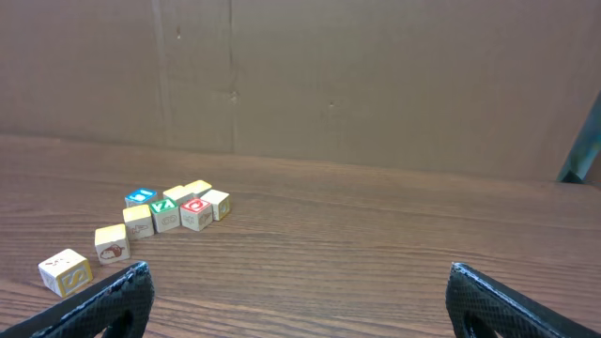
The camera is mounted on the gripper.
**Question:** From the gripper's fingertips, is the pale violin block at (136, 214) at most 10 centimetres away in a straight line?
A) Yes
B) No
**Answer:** B

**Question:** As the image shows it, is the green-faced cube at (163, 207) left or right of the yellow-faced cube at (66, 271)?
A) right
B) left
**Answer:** A

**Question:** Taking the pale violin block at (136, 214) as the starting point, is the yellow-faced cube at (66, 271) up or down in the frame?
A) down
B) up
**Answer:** A

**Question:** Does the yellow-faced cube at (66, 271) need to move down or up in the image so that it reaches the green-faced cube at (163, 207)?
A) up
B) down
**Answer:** A

